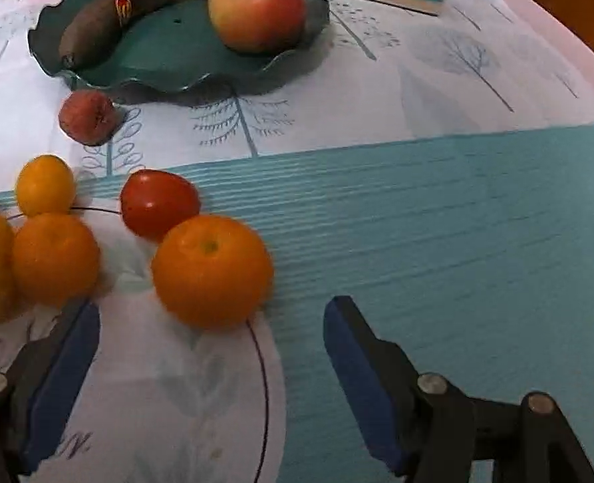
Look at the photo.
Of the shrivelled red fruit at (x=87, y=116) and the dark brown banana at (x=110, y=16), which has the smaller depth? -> Pretty sure it's the shrivelled red fruit.
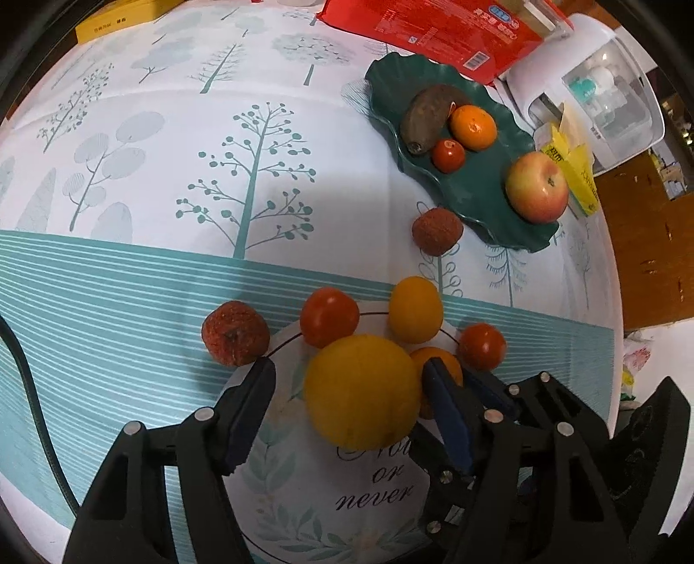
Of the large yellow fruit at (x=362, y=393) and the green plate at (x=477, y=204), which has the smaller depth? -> Pretty sure it's the large yellow fruit.
